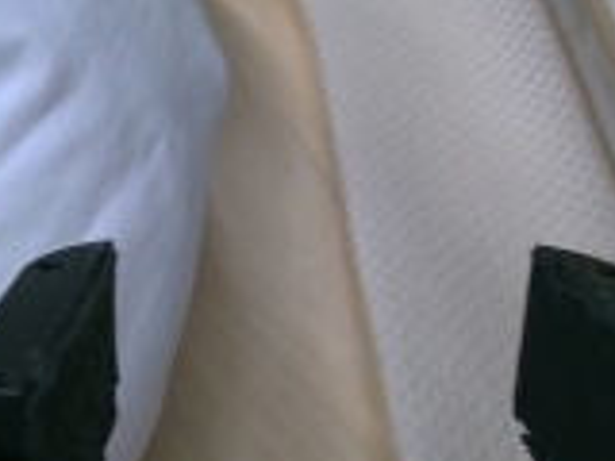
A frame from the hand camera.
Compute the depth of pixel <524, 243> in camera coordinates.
20.0 cm.
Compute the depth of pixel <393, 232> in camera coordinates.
20.1 cm.
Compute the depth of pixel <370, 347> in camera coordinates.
19.0 cm.
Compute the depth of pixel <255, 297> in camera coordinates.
19.6 cm.
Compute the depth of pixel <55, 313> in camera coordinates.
8.1 cm.
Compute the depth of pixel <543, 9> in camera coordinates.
23.3 cm.
